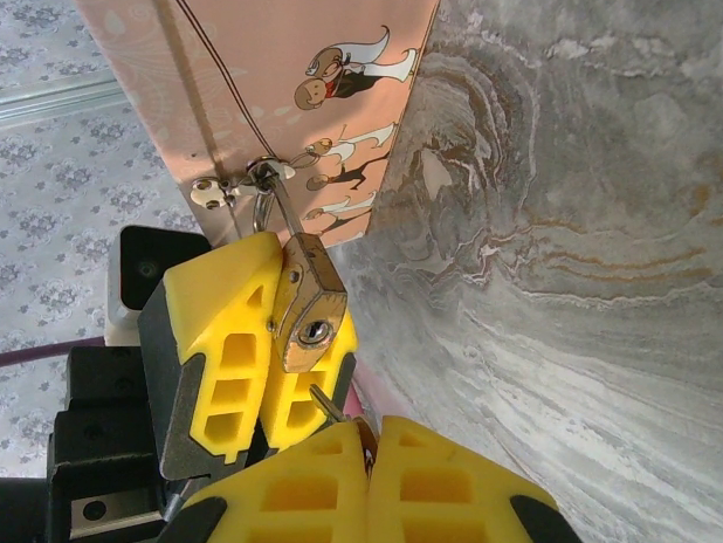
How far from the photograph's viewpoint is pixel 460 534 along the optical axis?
0.059 m

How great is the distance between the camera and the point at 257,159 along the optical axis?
16.2cm

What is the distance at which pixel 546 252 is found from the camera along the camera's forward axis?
0.372 ft

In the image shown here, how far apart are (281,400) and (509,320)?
0.074 m

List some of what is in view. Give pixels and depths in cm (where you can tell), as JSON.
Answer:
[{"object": "keyhole", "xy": [319, 332], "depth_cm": 11.6}, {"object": "key", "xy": [329, 404]}, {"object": "padlock", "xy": [307, 299], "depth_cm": 11.1}]

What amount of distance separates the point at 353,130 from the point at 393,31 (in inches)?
1.76

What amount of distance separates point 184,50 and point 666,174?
106 mm

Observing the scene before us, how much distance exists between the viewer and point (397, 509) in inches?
2.38

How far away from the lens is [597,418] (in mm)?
115

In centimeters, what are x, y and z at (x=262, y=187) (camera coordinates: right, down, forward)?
(-3.6, -3.1, 16.8)

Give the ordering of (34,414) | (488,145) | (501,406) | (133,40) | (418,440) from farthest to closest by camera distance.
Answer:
1. (34,414)
2. (501,406)
3. (488,145)
4. (133,40)
5. (418,440)

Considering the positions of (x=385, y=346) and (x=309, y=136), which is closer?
(x=309, y=136)

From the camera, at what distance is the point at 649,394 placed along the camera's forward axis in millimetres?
95

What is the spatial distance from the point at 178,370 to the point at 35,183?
71.0 cm

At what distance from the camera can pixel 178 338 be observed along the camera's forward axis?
0.121 meters

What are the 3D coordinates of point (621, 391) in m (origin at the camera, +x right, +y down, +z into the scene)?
(0.059, 0.027, 0.103)

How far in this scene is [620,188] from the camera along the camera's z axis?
0.086m

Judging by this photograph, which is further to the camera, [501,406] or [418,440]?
[501,406]
